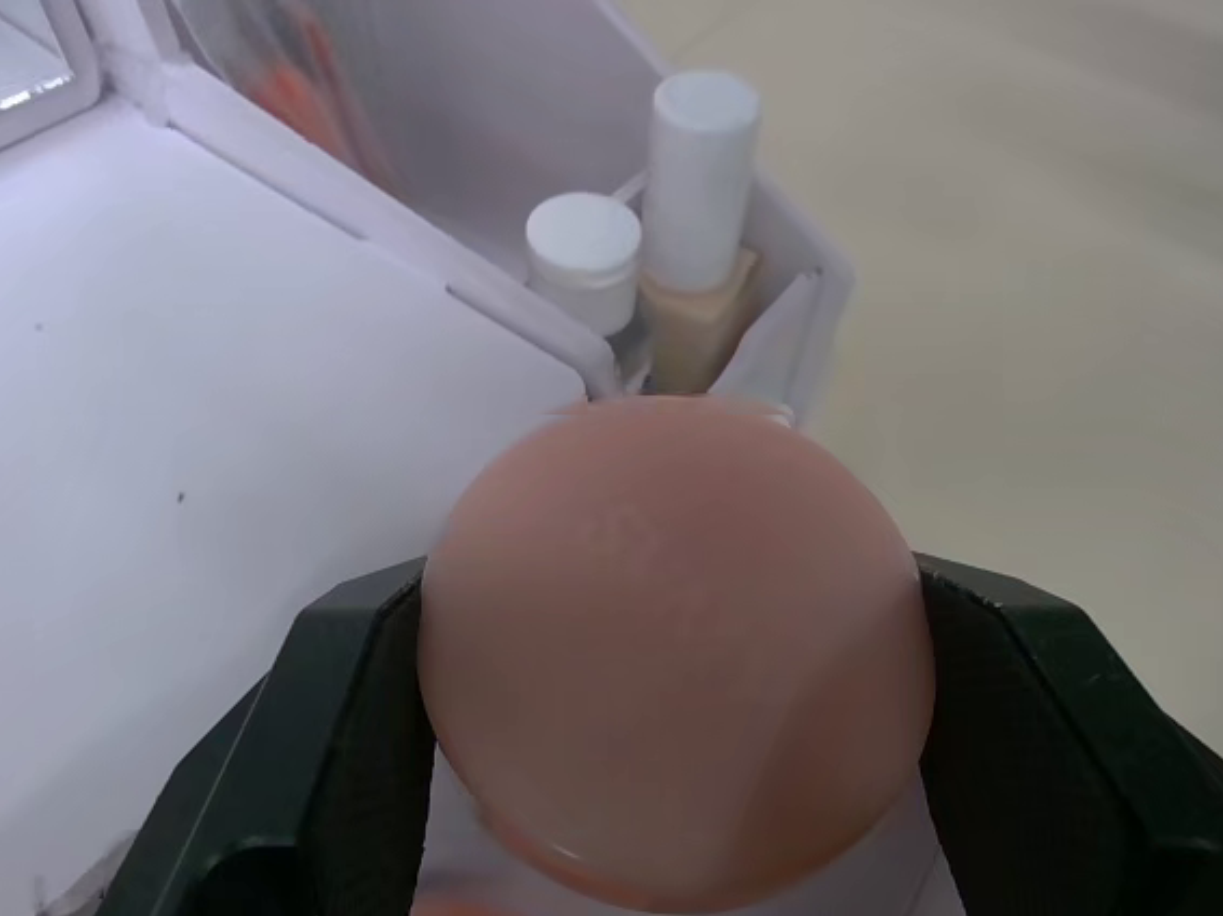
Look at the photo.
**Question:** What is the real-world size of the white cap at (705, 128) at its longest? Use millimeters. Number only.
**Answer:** 49

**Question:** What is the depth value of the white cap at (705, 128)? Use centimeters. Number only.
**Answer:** 18.7

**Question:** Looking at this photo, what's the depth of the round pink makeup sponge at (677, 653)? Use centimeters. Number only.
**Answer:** 7.8

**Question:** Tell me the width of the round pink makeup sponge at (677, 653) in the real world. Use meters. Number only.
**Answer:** 0.050

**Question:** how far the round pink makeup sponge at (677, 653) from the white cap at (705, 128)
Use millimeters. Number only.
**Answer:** 147

